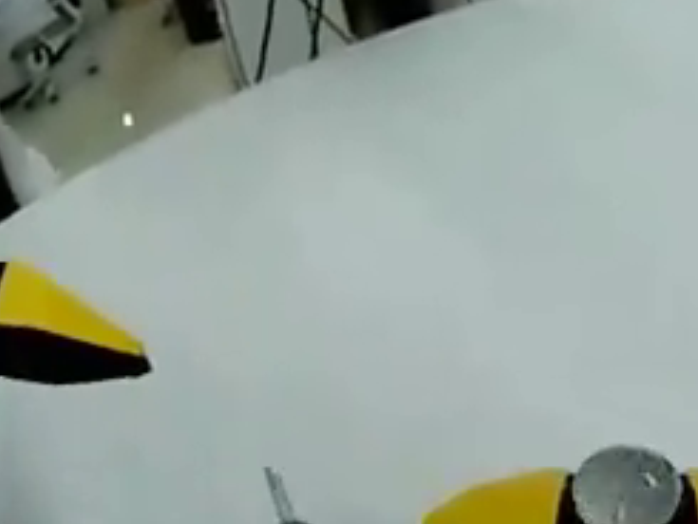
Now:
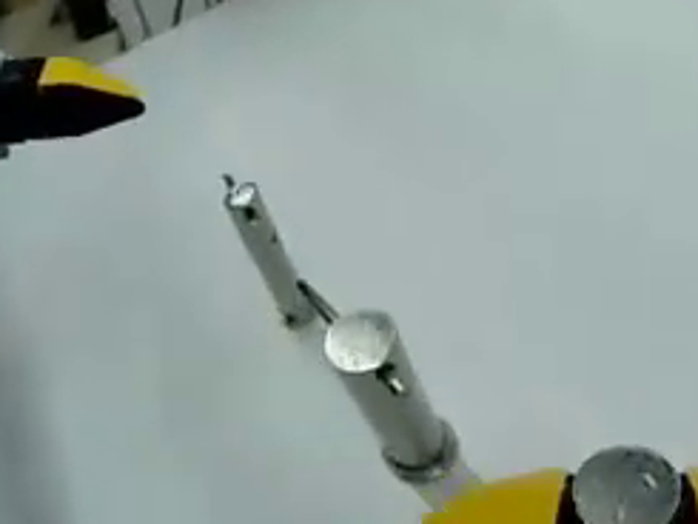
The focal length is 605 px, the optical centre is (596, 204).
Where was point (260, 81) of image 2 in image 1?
[347, 187]
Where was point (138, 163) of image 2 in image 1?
[185, 287]
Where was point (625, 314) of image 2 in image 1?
out of view
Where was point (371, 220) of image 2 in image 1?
[488, 468]
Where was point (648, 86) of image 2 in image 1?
out of view
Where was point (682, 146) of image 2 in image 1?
out of view
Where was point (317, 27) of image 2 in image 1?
[426, 111]
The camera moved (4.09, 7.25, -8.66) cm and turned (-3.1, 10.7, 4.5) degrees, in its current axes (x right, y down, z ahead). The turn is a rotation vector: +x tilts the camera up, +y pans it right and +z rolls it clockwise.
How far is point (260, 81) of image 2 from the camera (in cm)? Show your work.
In image 1: (347, 187)
Lens distortion: too large to triangulate
Depth ≈ 36.1 cm
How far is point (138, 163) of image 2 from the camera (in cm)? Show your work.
In image 1: (185, 287)
Lens distortion: too large to triangulate
Depth ≈ 29.7 cm
